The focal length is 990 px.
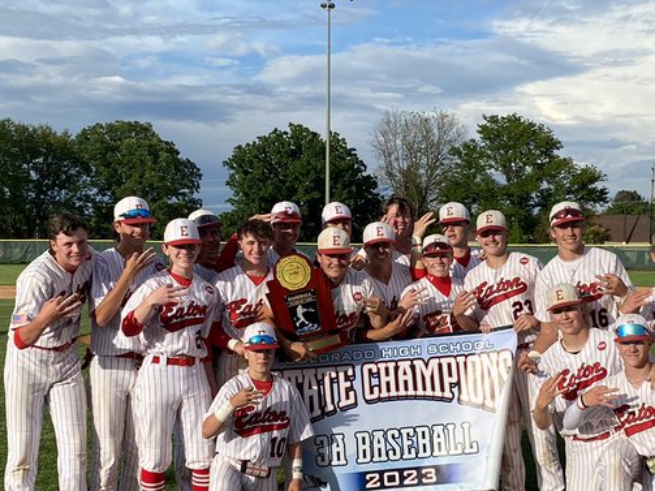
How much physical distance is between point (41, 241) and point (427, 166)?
108ft

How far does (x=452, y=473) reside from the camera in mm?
6978

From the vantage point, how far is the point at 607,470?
5.89 metres

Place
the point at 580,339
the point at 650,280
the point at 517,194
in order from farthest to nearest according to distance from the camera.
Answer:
the point at 517,194 > the point at 650,280 > the point at 580,339

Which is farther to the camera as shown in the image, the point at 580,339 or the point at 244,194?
the point at 244,194

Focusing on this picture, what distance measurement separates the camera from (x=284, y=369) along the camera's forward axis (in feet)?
23.5

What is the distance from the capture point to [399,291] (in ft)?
24.7

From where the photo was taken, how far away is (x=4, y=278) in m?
44.7

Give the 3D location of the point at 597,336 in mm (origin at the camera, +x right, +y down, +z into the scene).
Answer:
(1745, 588, 6265)

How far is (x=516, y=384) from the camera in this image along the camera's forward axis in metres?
7.02

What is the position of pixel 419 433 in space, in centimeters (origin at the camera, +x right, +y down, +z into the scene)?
(67, 135, 705)

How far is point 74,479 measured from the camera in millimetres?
6679

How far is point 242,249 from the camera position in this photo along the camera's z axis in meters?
6.92

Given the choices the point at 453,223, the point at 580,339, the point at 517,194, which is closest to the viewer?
the point at 580,339

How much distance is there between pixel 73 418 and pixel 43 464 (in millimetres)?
3262

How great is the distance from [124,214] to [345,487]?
241 cm

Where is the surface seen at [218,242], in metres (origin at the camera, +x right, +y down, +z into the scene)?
(-0.75, -0.01, 7.17)

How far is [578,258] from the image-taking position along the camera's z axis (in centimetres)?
693

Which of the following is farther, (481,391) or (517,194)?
(517,194)

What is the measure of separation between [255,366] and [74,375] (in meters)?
1.16

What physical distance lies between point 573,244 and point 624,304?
0.57 m

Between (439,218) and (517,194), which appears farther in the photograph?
(517,194)

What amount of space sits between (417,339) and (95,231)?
6994 cm
